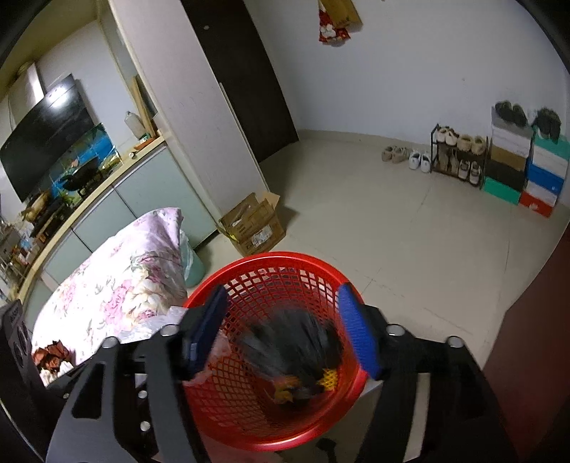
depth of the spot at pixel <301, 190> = 1.544 m
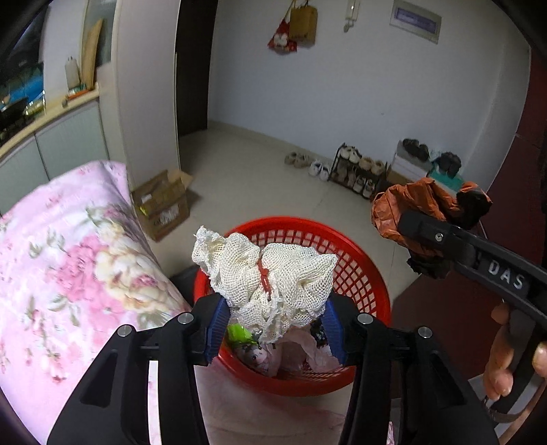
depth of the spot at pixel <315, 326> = 0.244 m
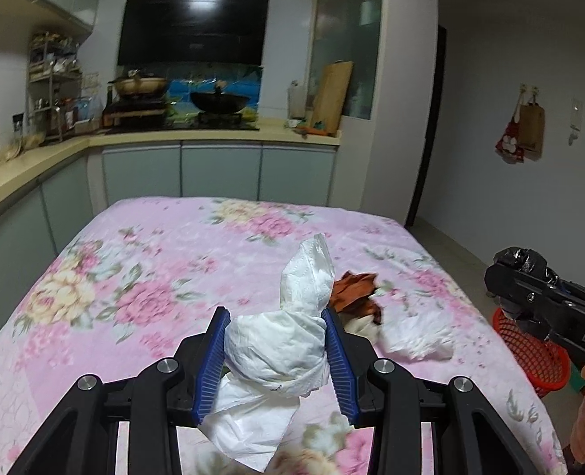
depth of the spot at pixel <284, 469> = 0.147 m
